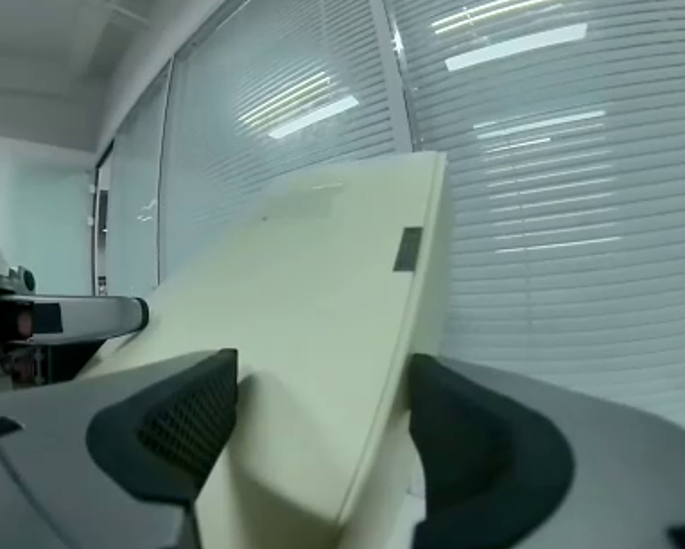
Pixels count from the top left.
<question>What distance separates the folder at pixel [298, 300] from the spot at pixel [203, 101] in cm?</question>
<answer>The spot at pixel [203, 101] lies at a distance from the folder at pixel [298, 300] of about 107.7 centimetres.</answer>
<question>does the folder at pixel [298, 300] sit closer to the lens than the spot at pixel [203, 101] does
Return a boolean.</question>
<answer>true</answer>
<question>Quick one: the spot at pixel [321, 383] nearer the lens than the spot at pixel [95, 205]? Return a boolean.</question>
<answer>true</answer>
